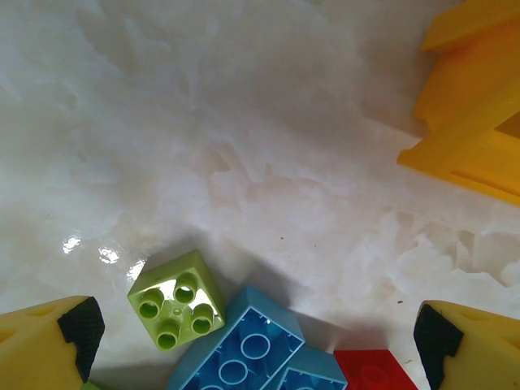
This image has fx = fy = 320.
Prompt: In the image, is the green brick at (175, 298) up or down from the red lego at (369, 370)?
Response: up

Prompt: in the frame, does the red lego at (369, 370) sit left or right of the blue brick at (242, 355)?
Response: right

Prompt: in this photo, which way does the green brick at (175, 298) have to slide to end up at the red lego at (369, 370): right or left?
Response: right

Prompt: Does a forward move of 45 millimeters take the gripper's fingertips past the blue brick at (242, 355)? Write 1 for yes and 0 for no.
Response: 1

